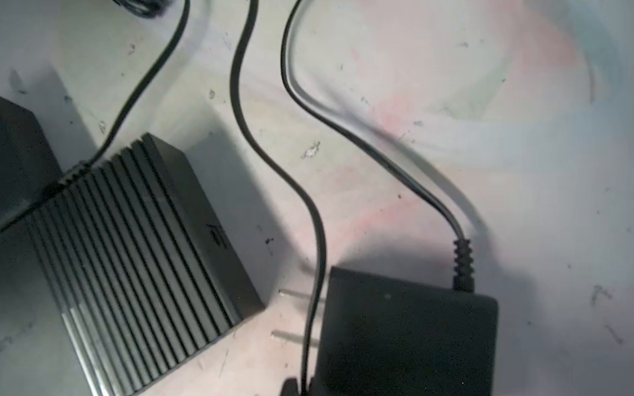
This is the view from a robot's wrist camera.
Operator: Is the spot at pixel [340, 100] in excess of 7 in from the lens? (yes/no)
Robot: no
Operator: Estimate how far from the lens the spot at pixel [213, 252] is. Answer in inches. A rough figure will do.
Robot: 5 in
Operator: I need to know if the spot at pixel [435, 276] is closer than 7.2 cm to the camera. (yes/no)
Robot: no
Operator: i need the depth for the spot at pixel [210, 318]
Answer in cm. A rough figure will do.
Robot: 11 cm
